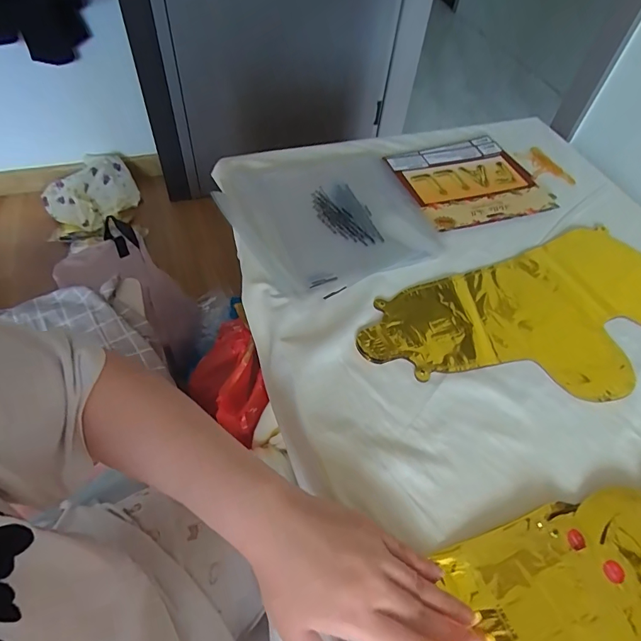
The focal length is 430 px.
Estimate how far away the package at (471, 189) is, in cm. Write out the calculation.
Edge pixels: (385, 158), (557, 207)
Real size ≈ 25.4 cm
Apparent size = √((557 − 385)² + (207 − 158)²) = 179 px
Depth = focal length × real size ÷ apparent size = 430 × 25.4 ÷ 179 = 61.0 cm
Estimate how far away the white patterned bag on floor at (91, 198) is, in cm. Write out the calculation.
Edge pixels: (54, 219), (129, 170)
Real size ≈ 32.4 cm
Apparent size = √((129 − 54)² + (219 − 170)²) = 90 px
Depth = focal length × real size ÷ apparent size = 430 × 32.4 ÷ 90 = 154.8 cm
